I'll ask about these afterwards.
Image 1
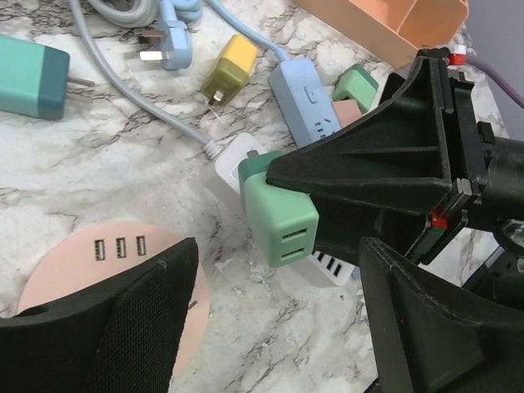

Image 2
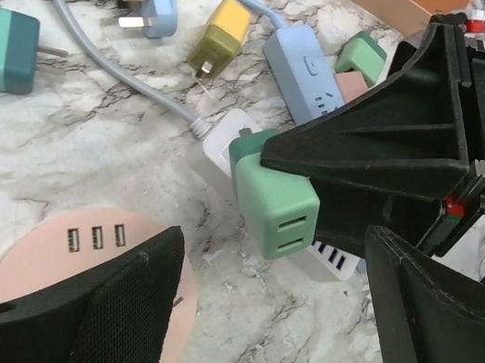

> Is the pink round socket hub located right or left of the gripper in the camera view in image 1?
left
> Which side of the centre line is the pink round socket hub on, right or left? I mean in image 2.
left
